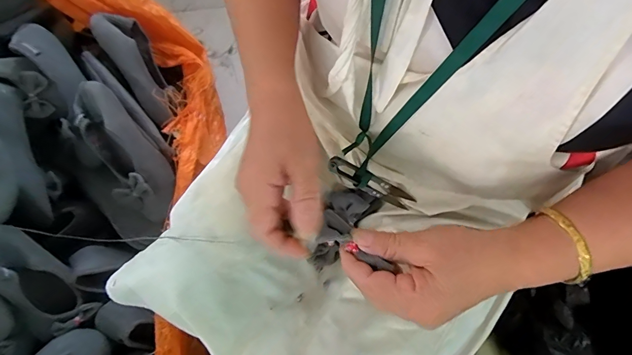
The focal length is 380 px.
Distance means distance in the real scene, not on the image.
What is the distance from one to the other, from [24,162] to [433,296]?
24.11 inches

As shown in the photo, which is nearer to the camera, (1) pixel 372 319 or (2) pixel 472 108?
(2) pixel 472 108

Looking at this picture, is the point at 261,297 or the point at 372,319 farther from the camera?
the point at 261,297

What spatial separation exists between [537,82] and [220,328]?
364 millimetres

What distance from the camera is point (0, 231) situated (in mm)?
534

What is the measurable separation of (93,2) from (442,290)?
2.396 ft

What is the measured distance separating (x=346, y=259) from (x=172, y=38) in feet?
1.980

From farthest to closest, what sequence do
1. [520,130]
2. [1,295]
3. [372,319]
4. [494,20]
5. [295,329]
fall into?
[1,295]
[295,329]
[372,319]
[520,130]
[494,20]

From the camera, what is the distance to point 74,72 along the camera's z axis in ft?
2.063

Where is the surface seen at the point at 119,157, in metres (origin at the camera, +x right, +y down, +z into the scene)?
(-0.324, -0.033, 0.621)

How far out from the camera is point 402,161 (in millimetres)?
342

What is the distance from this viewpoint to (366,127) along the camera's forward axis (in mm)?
314

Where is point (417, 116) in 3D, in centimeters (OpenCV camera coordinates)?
(7.3, -4.4, 27.2)

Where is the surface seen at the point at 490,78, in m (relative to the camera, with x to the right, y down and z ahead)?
(0.099, -0.056, 0.214)

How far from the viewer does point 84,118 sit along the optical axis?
595mm

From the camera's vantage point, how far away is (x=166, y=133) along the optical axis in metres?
0.591

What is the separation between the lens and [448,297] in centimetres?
26.5

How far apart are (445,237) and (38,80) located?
64.7 centimetres

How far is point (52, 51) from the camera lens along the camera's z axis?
0.618 m

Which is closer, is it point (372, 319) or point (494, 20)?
point (494, 20)

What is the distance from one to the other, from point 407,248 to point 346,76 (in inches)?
5.23

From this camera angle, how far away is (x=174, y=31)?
71.5 cm

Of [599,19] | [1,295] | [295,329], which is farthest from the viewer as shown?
[1,295]
